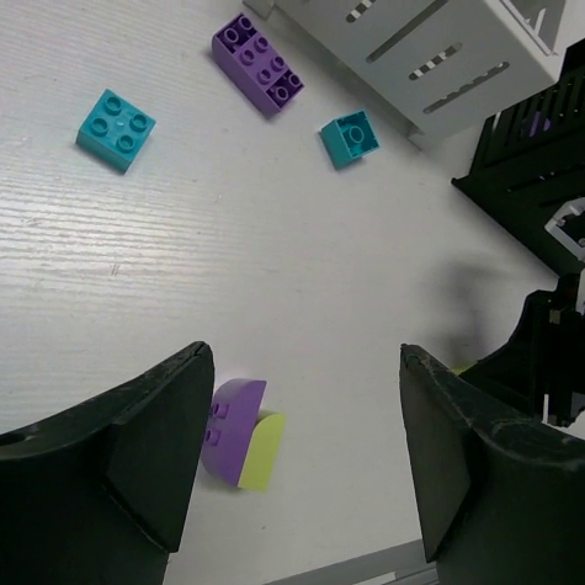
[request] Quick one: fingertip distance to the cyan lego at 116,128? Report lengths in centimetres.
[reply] 20.3
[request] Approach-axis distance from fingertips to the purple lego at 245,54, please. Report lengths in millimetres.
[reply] 251
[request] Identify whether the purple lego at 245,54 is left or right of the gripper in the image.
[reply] left
